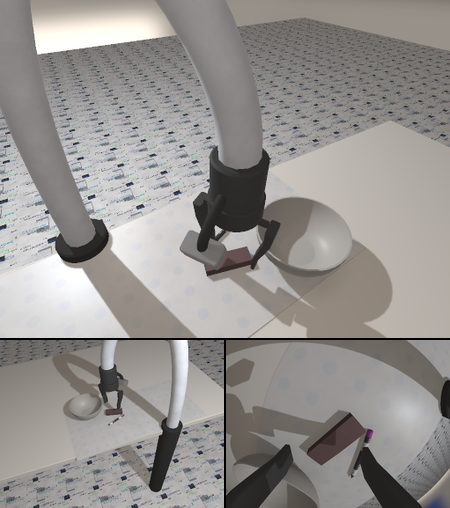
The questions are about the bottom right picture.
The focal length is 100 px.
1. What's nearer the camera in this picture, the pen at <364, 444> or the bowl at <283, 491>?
The pen
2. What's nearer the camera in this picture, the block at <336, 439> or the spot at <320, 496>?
The block at <336, 439>
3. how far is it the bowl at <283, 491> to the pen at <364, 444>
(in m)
0.203 m
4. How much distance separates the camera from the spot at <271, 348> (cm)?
9.0 cm
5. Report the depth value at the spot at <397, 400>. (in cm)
12.7 cm
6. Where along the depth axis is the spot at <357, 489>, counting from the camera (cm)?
19.6 cm
